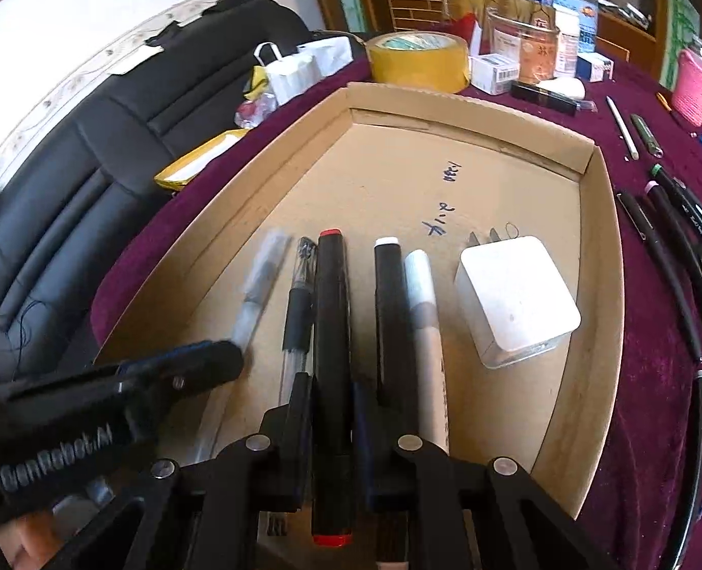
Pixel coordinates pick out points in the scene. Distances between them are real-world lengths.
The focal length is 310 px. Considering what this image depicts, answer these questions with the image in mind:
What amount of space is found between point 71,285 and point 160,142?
52.6 cm

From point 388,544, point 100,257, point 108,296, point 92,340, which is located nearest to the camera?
point 388,544

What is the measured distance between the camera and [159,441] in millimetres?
128

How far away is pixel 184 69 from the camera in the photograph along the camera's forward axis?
2.510ft

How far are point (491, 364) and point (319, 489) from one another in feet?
0.283

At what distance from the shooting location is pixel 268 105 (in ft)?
2.727

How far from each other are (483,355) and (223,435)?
124 millimetres

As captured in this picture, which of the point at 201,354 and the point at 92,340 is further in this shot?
the point at 92,340

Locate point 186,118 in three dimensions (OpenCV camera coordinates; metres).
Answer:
(-0.528, -0.559, 0.821)

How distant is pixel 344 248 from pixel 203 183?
17.2cm

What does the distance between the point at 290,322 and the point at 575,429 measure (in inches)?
5.27

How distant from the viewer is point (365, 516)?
0.326 ft

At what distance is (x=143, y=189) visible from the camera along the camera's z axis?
77.5 cm

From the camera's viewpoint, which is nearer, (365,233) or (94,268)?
(365,233)

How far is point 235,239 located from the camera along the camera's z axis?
0.600 feet

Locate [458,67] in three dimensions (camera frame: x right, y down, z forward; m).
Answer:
(0.112, -0.220, 0.247)

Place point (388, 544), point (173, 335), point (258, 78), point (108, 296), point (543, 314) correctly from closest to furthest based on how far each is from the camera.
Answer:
point (388, 544), point (543, 314), point (173, 335), point (108, 296), point (258, 78)

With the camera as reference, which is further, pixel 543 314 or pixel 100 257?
pixel 100 257

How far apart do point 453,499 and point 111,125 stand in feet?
3.612

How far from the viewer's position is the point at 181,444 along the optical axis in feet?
0.415

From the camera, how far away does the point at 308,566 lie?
8.9 centimetres

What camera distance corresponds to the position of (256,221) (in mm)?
194

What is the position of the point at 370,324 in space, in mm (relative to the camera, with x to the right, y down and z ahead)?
(9, 18, 146)
